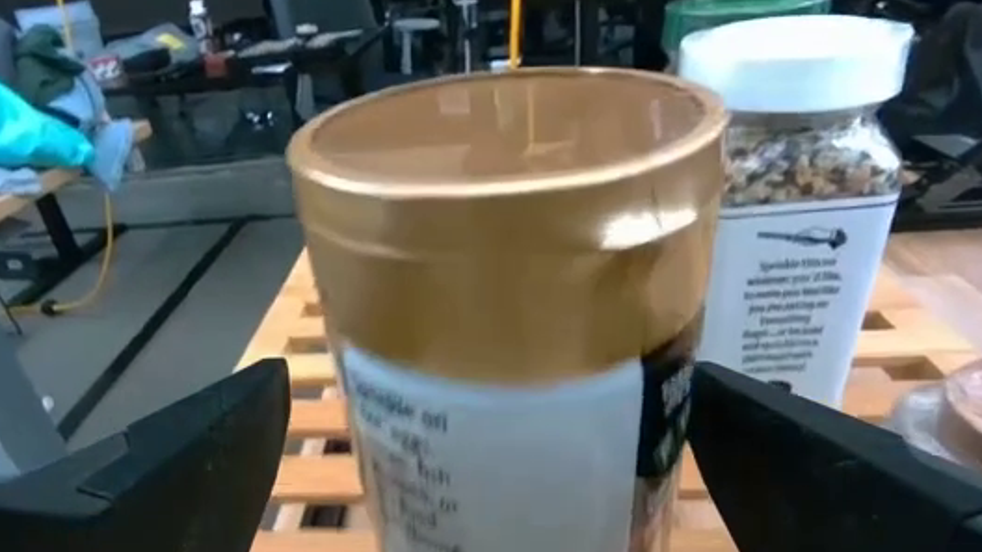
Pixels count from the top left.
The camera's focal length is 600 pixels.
Measured from the fingertips, the tan-lidded jar @ (508, 192) is 6.0 cm away.
